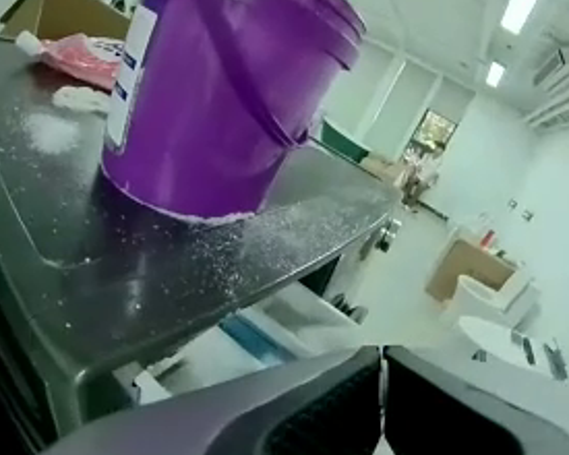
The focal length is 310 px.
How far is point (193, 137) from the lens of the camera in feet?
0.594

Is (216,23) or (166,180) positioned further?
(166,180)

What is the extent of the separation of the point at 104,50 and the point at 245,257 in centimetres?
33.8

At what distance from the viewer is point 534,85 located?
2805 millimetres

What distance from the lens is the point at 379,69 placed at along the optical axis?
4245mm

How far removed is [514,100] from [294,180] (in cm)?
478.1

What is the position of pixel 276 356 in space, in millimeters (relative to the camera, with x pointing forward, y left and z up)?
(211, 8, -88)

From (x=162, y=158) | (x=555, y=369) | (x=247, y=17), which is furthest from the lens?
(x=555, y=369)

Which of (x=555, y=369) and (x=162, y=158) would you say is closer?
(x=162, y=158)

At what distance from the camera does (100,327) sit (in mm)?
122

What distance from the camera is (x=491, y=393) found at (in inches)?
2.46

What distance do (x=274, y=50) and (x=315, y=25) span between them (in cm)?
2.8

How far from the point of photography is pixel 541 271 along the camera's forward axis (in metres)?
2.004

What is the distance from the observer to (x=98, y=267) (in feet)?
0.481

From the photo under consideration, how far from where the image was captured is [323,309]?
25.8 centimetres

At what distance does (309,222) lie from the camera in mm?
282

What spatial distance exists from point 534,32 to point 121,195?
346.1 centimetres

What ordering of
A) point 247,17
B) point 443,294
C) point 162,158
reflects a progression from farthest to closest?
1. point 443,294
2. point 162,158
3. point 247,17

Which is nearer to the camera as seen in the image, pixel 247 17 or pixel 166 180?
pixel 247 17

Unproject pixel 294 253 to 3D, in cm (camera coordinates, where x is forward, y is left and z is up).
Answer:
(22.7, -0.7, -1.9)

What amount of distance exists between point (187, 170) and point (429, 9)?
14.355ft

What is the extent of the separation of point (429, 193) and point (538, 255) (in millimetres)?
2293

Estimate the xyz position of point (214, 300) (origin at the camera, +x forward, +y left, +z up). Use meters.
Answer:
(0.159, 0.035, -0.036)
